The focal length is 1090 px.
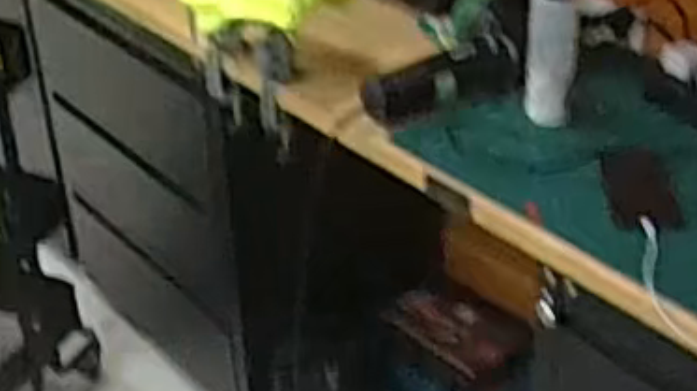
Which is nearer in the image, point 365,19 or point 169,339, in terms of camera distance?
point 365,19

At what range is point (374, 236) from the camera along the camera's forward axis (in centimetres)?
187.0

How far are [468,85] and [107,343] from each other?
1.318 meters

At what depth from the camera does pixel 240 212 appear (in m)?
1.771

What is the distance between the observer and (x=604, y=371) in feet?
4.017

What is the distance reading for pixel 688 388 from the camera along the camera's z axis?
112.5 centimetres

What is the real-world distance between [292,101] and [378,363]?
0.597 metres

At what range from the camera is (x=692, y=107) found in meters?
1.369

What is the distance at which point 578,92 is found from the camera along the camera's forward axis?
141.8 centimetres

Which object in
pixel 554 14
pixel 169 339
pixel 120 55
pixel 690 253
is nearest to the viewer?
pixel 690 253

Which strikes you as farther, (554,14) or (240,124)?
(240,124)

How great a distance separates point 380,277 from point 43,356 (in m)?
0.665

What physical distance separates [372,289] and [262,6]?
62.7 centimetres

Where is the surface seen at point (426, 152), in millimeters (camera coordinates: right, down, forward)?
(102, -55, 1399)

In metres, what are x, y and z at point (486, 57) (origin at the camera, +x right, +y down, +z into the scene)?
(0.181, -0.181, 1.414)

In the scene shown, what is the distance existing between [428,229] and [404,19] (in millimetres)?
449

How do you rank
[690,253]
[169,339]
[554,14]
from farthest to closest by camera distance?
[169,339] → [554,14] → [690,253]

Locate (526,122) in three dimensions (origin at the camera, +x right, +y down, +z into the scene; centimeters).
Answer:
(23.1, -9.5, 140.3)

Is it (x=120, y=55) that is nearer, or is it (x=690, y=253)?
(x=690, y=253)

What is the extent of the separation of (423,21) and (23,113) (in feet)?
3.210

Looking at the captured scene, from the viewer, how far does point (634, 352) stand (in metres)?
1.169

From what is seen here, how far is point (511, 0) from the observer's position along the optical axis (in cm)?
163.9

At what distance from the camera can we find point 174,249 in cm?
222.0
